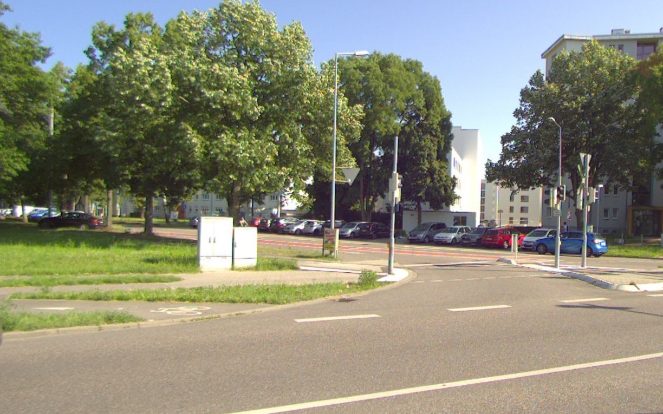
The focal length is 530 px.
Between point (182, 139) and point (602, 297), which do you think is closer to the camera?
point (602, 297)

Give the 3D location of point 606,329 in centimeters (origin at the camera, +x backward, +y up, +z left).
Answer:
(-727, -170, -398)

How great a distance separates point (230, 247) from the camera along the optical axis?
17906 mm

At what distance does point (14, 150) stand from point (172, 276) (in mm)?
23975

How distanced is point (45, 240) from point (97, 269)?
47cm

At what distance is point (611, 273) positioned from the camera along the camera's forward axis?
571 inches

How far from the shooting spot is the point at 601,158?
157 ft

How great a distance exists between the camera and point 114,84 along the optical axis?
23.8 m

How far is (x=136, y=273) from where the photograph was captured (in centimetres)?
1428

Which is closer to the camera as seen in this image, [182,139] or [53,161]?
[182,139]

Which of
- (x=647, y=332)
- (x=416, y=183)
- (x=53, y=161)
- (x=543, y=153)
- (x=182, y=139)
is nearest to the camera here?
(x=647, y=332)

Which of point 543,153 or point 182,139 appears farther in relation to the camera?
point 543,153

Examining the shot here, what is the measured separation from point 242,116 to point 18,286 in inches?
840

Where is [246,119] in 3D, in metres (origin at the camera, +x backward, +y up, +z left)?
(-28.50, 4.33, 4.30)

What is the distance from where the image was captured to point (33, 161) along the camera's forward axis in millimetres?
39834

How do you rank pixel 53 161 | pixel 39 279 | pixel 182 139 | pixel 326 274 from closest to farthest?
pixel 39 279 → pixel 326 274 → pixel 182 139 → pixel 53 161

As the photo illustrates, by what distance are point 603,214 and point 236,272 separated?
56.8 m

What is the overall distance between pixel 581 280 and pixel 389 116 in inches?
1931

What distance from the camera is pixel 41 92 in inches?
1612

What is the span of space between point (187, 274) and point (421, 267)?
26.6ft

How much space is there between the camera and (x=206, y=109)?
2794 cm

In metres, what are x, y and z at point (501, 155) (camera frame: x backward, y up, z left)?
(-50.24, 4.83, -16.45)

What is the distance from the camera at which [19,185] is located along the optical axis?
58.1 m
